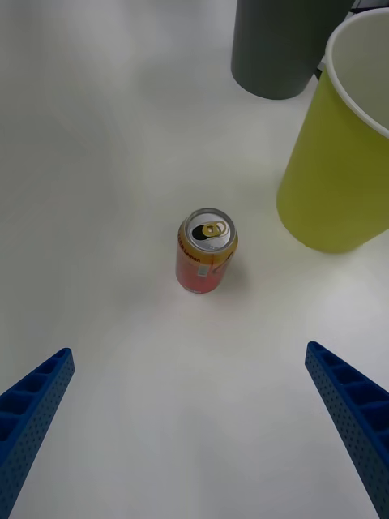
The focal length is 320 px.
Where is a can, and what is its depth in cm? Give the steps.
Location: (206, 261)
Edges: (176, 248), (234, 252)
Size in the image = sqrt((234 - 176)^2 + (252 - 248)^2) = 58 px
Physical size: about 6.2 cm
Depth = focal length * physical size / size in the image = 320 * 6.2 / 58 = 34.2 cm
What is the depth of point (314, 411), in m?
0.386
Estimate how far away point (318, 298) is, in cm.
44.8
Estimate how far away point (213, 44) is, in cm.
66.6
